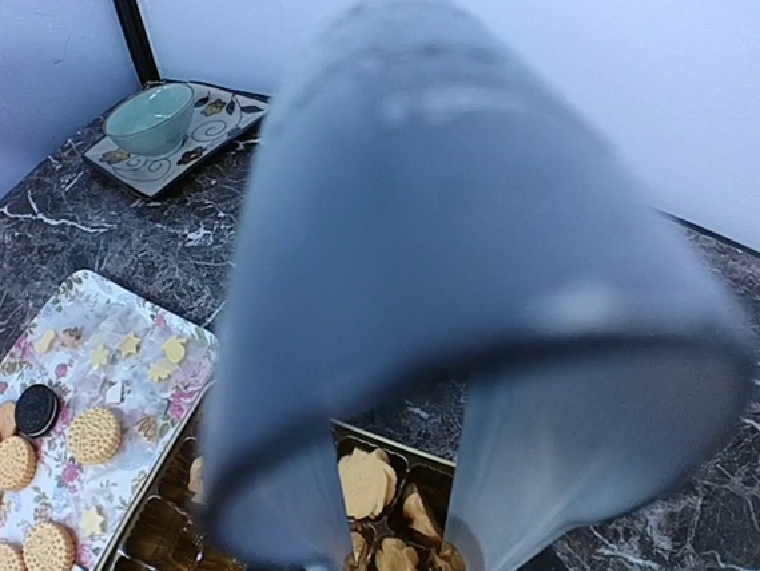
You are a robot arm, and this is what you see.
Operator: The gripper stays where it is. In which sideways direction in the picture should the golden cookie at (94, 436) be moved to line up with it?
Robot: right
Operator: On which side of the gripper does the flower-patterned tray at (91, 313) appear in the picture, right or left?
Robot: left
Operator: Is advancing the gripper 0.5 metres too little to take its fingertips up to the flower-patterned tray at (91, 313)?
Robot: no
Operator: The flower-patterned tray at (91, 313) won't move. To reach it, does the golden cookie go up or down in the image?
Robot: up
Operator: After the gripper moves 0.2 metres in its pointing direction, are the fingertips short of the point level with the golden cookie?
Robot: no
